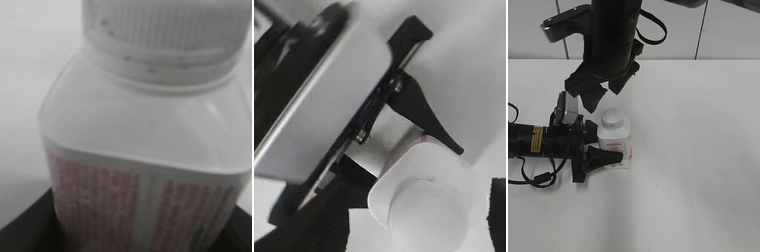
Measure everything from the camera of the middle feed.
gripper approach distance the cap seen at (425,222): 11 mm.
